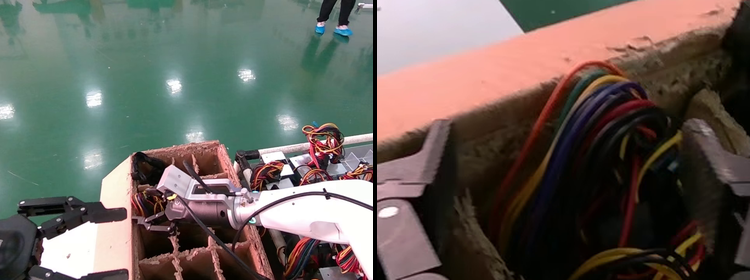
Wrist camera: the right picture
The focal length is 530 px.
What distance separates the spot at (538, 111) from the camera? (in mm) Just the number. 178
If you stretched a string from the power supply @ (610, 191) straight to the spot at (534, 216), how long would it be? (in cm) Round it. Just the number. 3
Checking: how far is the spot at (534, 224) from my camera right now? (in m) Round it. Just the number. 0.17
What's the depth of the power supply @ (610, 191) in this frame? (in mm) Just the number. 178
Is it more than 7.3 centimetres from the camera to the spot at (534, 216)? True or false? true
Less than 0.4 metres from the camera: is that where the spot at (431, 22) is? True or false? false
